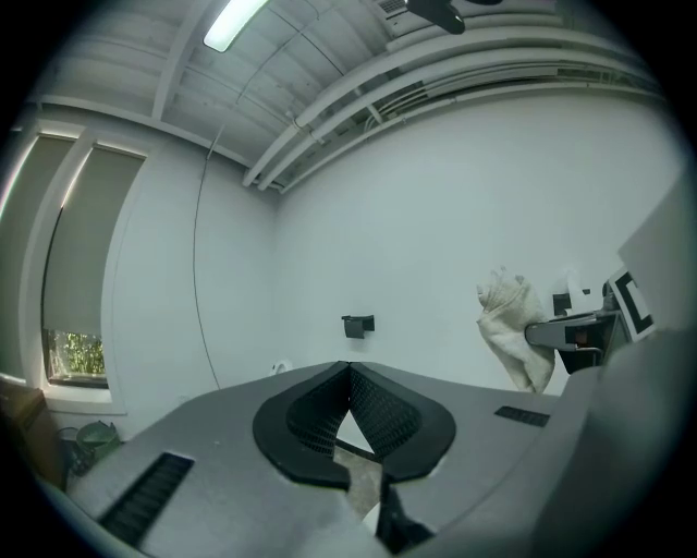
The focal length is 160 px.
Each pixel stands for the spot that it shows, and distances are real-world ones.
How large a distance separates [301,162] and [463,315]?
2.32 meters

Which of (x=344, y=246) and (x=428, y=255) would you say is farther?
(x=344, y=246)

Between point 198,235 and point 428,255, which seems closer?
point 428,255

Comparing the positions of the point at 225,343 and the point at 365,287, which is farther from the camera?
the point at 225,343

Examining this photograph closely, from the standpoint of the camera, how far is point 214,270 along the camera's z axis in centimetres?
128.5

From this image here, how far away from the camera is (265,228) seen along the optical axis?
69.65 inches

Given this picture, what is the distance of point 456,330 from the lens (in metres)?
0.75

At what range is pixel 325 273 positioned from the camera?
131.3 centimetres

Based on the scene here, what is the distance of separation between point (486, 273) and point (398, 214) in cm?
63.1

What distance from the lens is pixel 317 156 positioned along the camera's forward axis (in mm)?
1636

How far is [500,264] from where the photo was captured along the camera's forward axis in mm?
653

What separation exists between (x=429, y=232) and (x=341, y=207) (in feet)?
2.46

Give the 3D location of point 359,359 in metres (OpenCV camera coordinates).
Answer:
(0.070, 0.554, 1.051)

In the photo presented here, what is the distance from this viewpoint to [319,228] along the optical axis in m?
1.42

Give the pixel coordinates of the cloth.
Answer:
[512, 332]

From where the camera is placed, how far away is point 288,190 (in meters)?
1.86

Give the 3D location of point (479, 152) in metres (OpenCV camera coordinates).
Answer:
(0.819, -0.796, 0.711)

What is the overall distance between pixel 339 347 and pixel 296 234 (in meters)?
1.15
